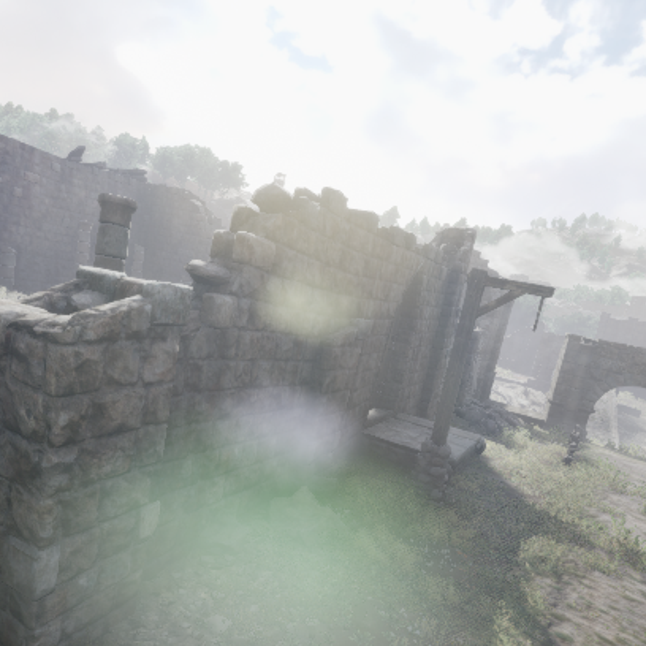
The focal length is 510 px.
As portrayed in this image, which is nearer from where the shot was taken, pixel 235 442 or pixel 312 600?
pixel 312 600

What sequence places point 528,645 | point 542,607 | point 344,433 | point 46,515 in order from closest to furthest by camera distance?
point 46,515 → point 528,645 → point 542,607 → point 344,433

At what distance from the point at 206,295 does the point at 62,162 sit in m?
23.4

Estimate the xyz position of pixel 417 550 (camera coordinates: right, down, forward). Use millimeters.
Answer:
(1536, 3749, 8131)

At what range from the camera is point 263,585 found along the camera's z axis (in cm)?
601

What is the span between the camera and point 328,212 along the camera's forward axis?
8.30m

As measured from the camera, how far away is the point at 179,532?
6.31 meters

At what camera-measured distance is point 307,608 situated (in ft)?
19.6

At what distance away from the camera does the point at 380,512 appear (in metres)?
9.06

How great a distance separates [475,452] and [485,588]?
7.38 metres

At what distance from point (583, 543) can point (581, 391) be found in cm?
2061

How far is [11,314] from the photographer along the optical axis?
4.26m

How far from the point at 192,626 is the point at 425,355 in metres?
12.2

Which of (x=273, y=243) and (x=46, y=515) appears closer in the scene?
(x=46, y=515)

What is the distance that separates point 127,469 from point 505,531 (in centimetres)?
766

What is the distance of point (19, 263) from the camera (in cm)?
2389

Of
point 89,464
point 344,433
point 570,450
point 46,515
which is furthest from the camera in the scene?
point 570,450

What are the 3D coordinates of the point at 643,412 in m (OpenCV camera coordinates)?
(34.77, 9.95, 56.20)

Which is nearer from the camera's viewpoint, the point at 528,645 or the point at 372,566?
the point at 528,645

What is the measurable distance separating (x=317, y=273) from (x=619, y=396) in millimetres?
68814

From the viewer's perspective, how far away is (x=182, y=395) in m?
5.85

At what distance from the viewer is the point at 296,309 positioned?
7961 mm

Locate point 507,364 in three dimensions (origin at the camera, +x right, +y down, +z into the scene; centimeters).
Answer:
(2438, 582, 6831)
